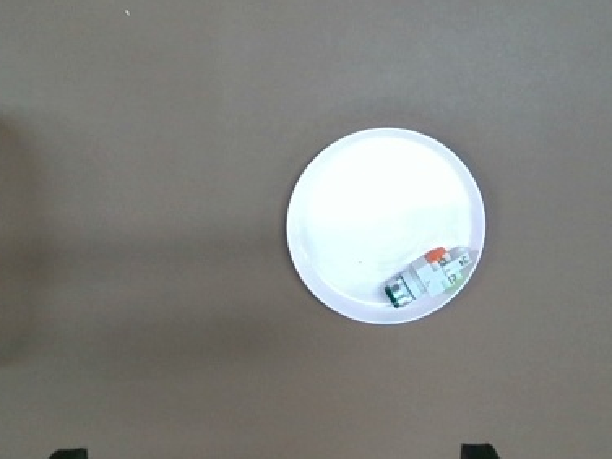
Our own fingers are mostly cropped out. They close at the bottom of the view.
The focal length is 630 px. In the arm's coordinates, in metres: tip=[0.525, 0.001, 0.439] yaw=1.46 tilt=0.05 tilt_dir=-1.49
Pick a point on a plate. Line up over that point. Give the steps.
Plate: at (387, 195)
Spot straight below the gripper: (325, 233)
Error right in the image ≈ 0.058 m
Error up in the image ≈ 0.037 m
Image right, in the arm's axes = (cos(yaw), sin(yaw)) = (cos(1.46), sin(1.46)) = (0.111, 0.994)
Image up, in the arm's axes = (-sin(yaw), cos(yaw)) = (-0.994, 0.111)
Move = error right * image right + error up * image up = 0.058 * (0.111, 0.994) + 0.037 * (-0.994, 0.111) = (-0.030, 0.062) m
New position = tip + move = (0.525, 0.001) + (-0.030, 0.062) = (0.495, 0.063) m
Length of the move = sqrt((-0.030)^2 + 0.062^2) = 0.069 m
Lined up before moving (within 0.02 m)? 0.069 >= 0.02, so no
